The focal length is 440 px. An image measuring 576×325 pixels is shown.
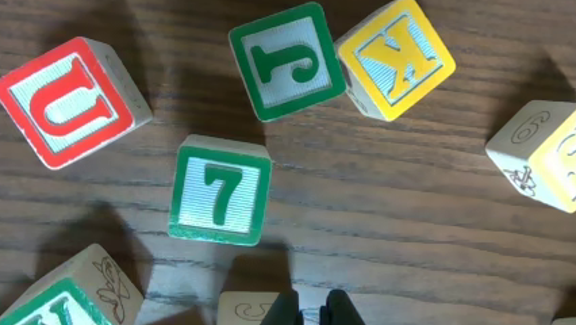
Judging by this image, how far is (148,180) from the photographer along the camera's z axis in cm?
16.8

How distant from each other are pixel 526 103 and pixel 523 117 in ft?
0.036

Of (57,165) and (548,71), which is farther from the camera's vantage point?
(548,71)

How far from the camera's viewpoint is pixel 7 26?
0.154m

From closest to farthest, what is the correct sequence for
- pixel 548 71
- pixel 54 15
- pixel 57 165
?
pixel 57 165 < pixel 54 15 < pixel 548 71

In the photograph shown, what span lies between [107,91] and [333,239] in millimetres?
102

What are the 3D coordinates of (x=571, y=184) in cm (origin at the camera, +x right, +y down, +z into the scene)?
(10.4, 0.8, 15.6)

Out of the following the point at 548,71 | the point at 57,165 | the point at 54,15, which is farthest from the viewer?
the point at 548,71

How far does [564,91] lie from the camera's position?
181 mm

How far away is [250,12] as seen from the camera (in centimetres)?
16.2

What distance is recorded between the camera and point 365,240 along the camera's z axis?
0.183 metres

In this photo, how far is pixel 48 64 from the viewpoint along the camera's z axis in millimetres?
129

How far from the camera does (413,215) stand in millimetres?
183

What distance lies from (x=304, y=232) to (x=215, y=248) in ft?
0.118

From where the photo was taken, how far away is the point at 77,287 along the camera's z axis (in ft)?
0.464

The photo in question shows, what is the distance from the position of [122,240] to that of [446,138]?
13.5 centimetres

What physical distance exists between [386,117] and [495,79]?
0.217 feet

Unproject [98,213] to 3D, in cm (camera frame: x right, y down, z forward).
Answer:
(-7.1, 1.9, 16.8)

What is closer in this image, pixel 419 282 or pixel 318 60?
pixel 318 60

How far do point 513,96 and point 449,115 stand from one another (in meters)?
0.029

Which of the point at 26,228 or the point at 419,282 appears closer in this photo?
the point at 26,228

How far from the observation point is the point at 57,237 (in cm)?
16.8

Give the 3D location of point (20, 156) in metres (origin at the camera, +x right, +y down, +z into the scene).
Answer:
(-0.096, -0.002, 0.162)
